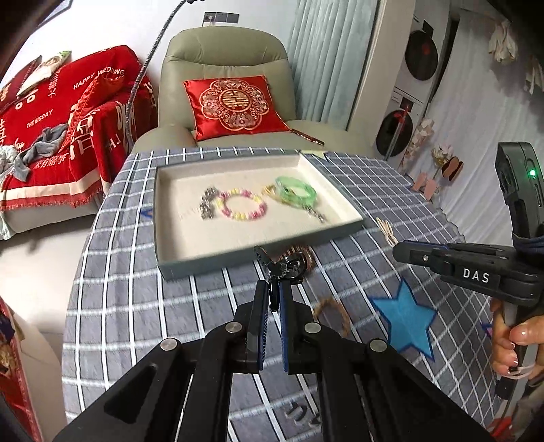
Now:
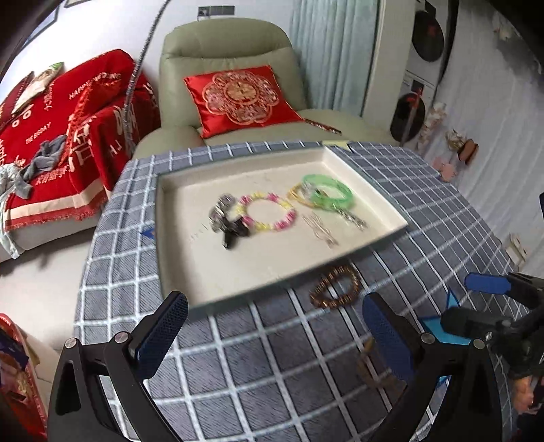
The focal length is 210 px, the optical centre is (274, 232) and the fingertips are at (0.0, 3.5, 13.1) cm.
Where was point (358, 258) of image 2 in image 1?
[316, 243]
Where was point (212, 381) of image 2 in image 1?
[186, 326]
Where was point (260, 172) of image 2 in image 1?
[241, 172]
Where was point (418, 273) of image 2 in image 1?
[370, 261]
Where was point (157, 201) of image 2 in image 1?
[155, 188]
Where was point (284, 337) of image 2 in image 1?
[247, 296]
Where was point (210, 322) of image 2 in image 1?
[190, 280]
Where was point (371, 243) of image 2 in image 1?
[326, 229]
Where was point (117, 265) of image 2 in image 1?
[117, 236]
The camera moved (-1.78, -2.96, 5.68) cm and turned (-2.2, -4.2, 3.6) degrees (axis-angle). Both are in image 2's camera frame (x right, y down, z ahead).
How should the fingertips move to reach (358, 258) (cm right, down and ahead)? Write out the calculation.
Same point in image 1: (316, 243)
Lens distortion: too large to triangulate
Estimated depth ≈ 21.7 cm
Right of the camera ≈ 9.3 cm
Down from the camera ≈ 2.8 cm
Offset = (right, down, depth) - fingertips = (9.3, 2.8, 21.7) - (0.0, 3.5, 13.1) = (9.3, -0.7, 8.6) cm
Is that point where the fingertips would close? no
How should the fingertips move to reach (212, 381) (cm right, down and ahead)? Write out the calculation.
Same point in image 1: (186, 326)
Lens distortion: too large to triangulate
Estimated depth ≈ 13.4 cm
Right of the camera ≈ -5.1 cm
Down from the camera ≈ 12.1 cm
Offset = (right, down, depth) - fingertips = (-5.1, 12.1, 13.4) - (0.0, 3.5, 13.1) = (-5.1, 8.6, 0.3) cm
Is that point where the fingertips would close? no
